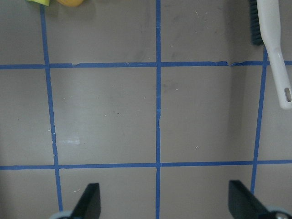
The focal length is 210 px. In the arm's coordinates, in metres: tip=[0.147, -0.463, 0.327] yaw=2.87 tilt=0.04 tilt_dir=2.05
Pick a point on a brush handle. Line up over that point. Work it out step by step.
Brush handle: pixel (276, 54)
Where the gripper would land: (149, 116)
Error right in the picture ≈ 0.242 m
Error up in the picture ≈ 0.125 m
Picture right, in the arm's axes = (cos(yaw), sin(yaw)) = (cos(2.87), sin(2.87)) = (-0.963, 0.268)
Picture up, in the arm's axes = (-sin(yaw), cos(yaw)) = (-0.268, -0.963)
Move = error right × picture right + error up × picture up = 0.242 × (-0.963, 0.268) + 0.125 × (-0.268, -0.963) = (-0.267, -0.056) m
Goal = tip + move = (0.147, -0.463) + (-0.267, -0.056) = (-0.120, -0.519) m
Distance to move = √((-0.267)² + (-0.056)²) = 0.273 m
Already lined up (within 0.02 m)? 0.273 ≥ 0.02, so no
